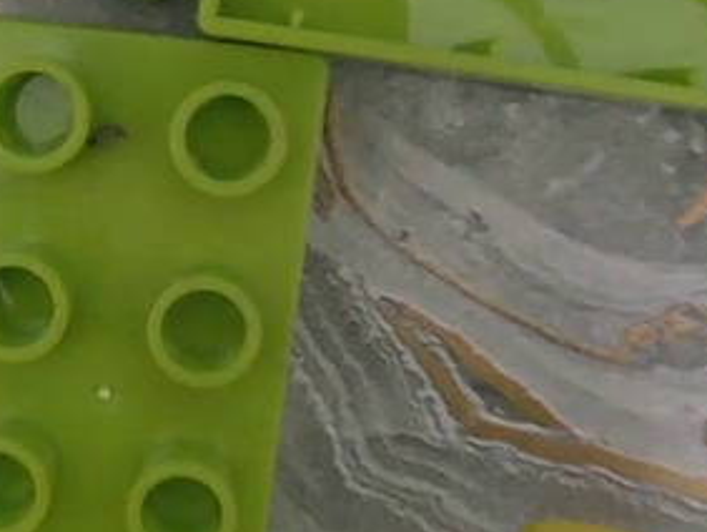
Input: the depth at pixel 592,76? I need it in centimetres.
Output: 8.1 centimetres
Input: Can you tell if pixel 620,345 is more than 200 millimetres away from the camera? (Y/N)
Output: N
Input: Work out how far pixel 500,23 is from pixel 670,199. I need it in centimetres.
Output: 2.7 centimetres
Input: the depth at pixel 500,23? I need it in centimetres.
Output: 8.3 centimetres
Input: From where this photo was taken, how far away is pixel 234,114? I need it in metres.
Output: 0.082 metres
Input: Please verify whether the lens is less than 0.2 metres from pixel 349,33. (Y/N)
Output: Y
